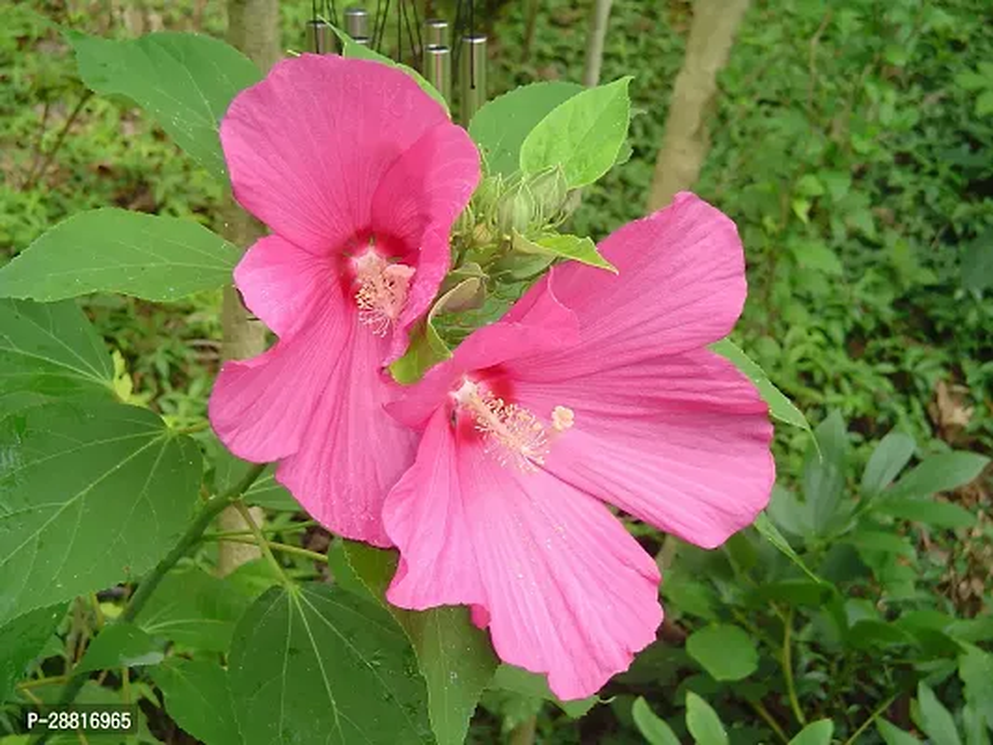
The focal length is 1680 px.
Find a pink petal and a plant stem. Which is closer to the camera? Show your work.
Pink petal: pixel (522, 565), depth ≈ 53.2 cm
Plant stem: pixel (166, 565), depth ≈ 69.0 cm
Comparison: 53.2 < 69.0
Answer: pink petal
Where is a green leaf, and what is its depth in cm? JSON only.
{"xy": [170, 82], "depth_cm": 62.1}
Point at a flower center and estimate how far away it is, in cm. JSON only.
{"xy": [511, 427], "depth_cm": 55.9}
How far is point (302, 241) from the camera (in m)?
0.54
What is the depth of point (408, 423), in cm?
52.0
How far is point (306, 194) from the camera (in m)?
0.53
